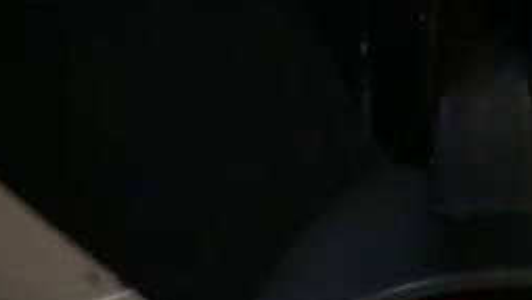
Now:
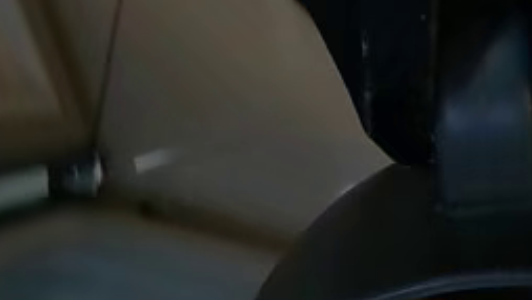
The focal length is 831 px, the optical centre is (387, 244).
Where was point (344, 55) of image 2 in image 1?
on the gripper
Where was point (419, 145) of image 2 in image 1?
on the gripper
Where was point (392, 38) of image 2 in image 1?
on the gripper
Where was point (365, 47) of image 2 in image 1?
on the gripper
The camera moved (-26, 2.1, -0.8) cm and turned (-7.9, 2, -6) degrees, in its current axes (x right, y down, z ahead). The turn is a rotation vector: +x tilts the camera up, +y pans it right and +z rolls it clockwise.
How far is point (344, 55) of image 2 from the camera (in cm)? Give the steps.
Match in image 1: it moves with the camera, so can't triangulate
Depth ≈ 7.8 cm
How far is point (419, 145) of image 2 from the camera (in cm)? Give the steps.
Match in image 1: it moves with the camera, so can't triangulate
Depth ≈ 8.9 cm
